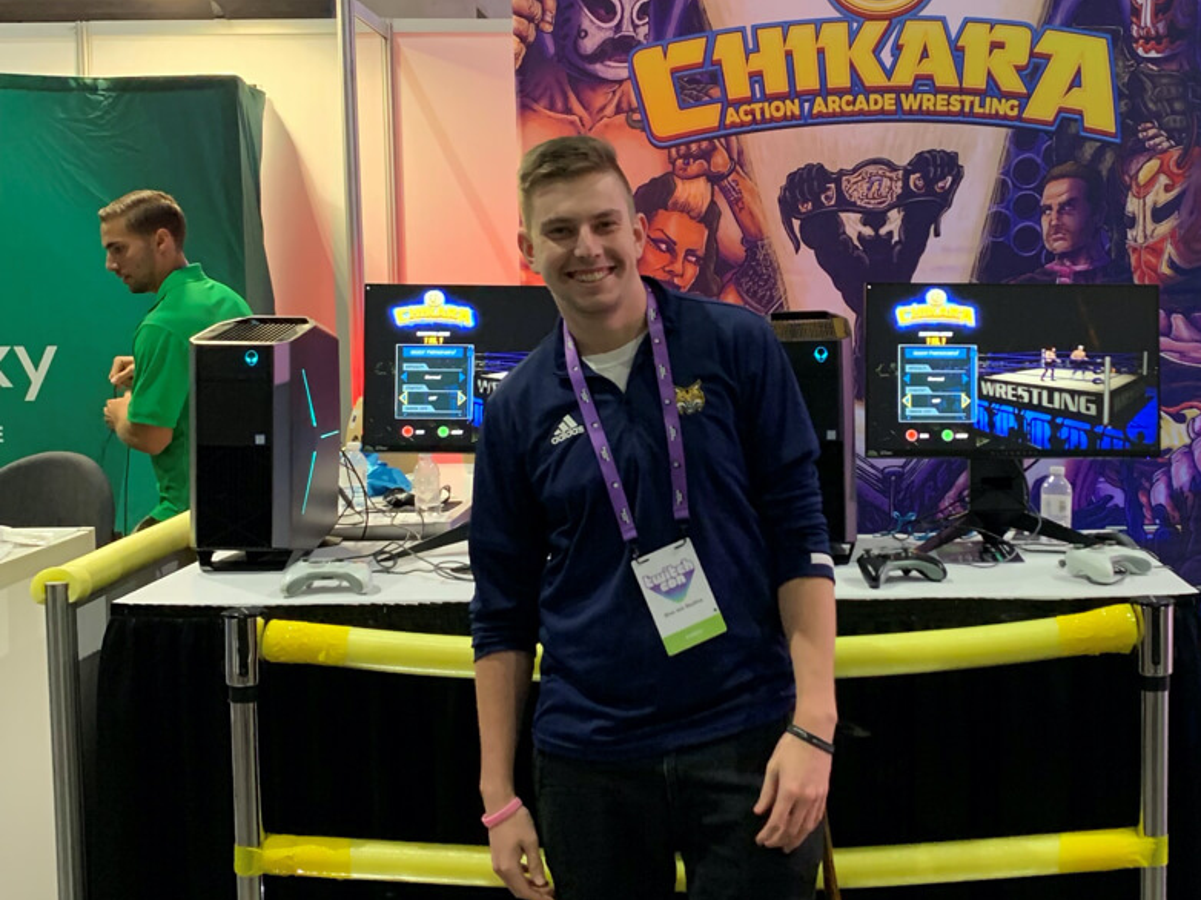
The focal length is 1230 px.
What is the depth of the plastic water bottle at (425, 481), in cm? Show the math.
Edge pixels: (426, 454), (428, 509)
Physical span ≈ 13.4 cm
Span in pixels = √((428 - 426)² + (509 - 454)²) = 55 px
Distance = focal length · physical span / span in pixels = 1230 · 13.4 / 55 = 299.7 cm
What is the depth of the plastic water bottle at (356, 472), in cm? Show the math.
Edge pixels: (358, 442), (360, 510)
Physical span ≈ 17.9 cm
Span in pixels = √((360 - 358)² + (510 - 442)²) = 68 px
Distance = focal length · physical span / span in pixels = 1230 · 17.9 / 68 = 323.8 cm
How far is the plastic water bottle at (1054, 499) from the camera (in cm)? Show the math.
Edge pixels: (1058, 464), (1058, 524)
Physical span ≈ 13.8 cm
Span in pixels = 524 - 464 = 60 px
Distance = focal length · physical span / span in pixels = 1230 · 13.8 / 60 = 282.9 cm
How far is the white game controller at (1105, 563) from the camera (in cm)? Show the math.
Edge pixels: (1063, 565), (1160, 565)
Physical span ≈ 17.8 cm
Span in pixels = 1160 - 1063 = 97 px
Distance = focal length · physical span / span in pixels = 1230 · 17.8 / 97 = 225.7 cm
